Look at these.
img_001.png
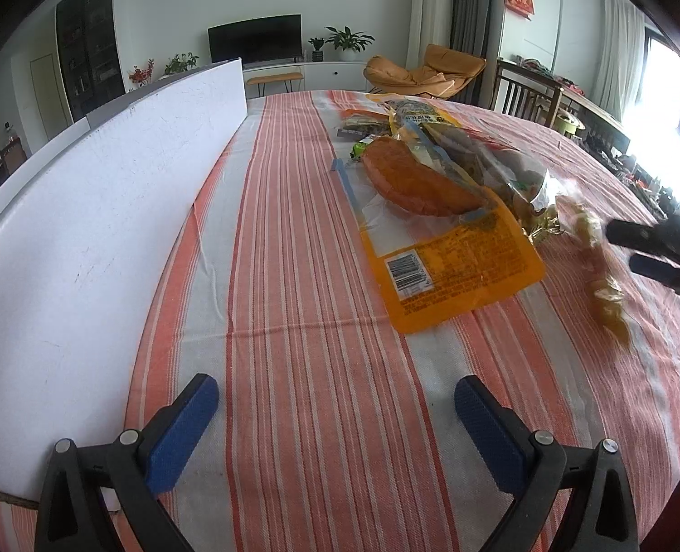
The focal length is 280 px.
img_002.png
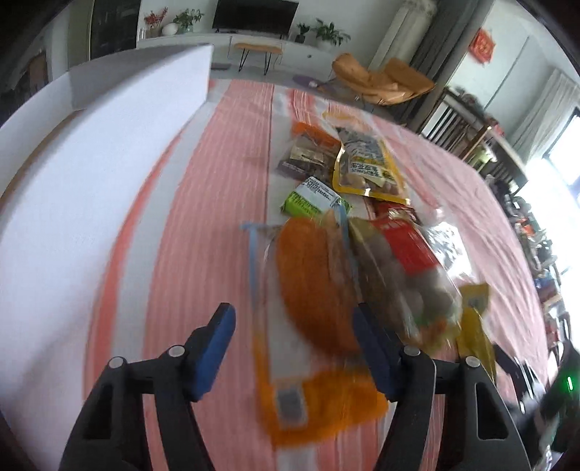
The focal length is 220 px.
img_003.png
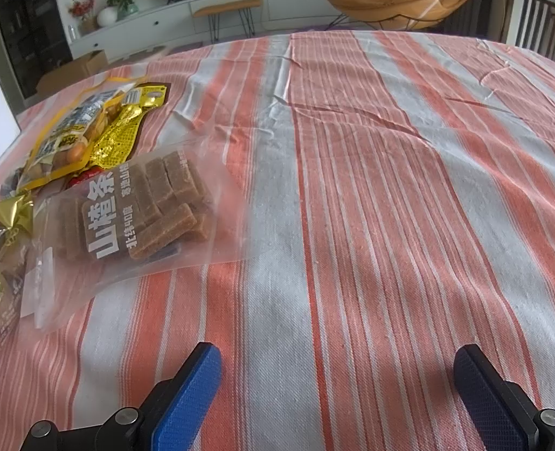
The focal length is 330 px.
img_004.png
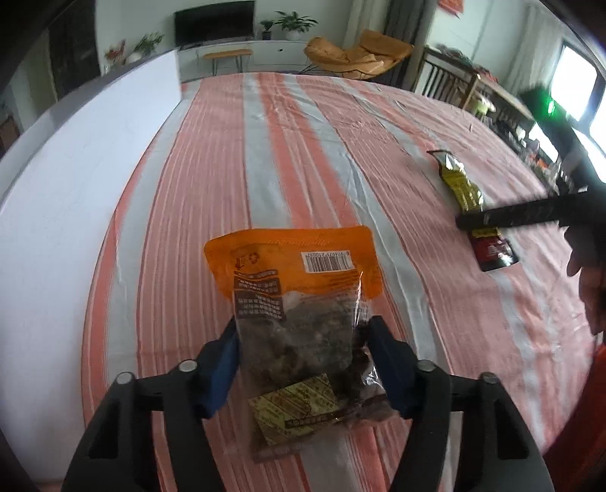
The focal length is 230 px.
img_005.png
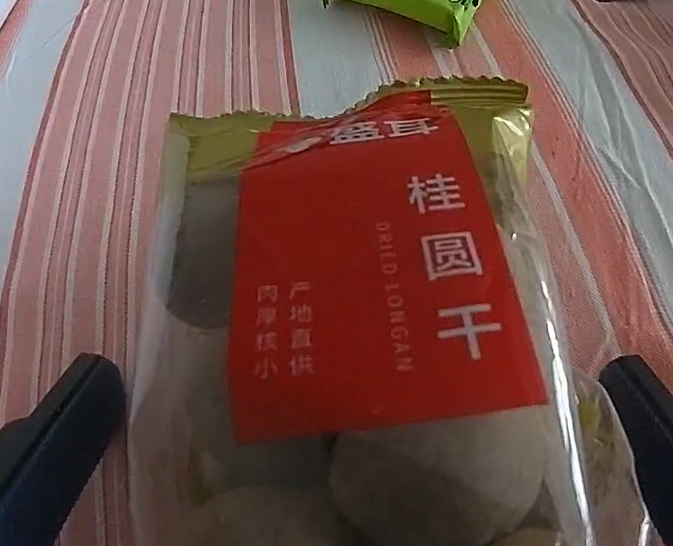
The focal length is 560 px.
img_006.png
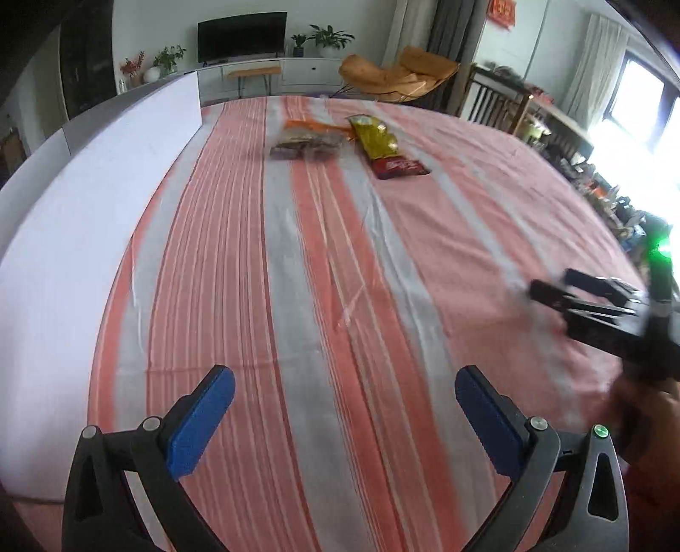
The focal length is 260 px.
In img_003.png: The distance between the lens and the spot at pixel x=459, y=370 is 8.3 cm.
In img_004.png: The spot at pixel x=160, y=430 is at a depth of 7.7 cm.
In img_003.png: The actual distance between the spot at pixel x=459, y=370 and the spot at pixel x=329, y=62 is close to 27.6 cm.
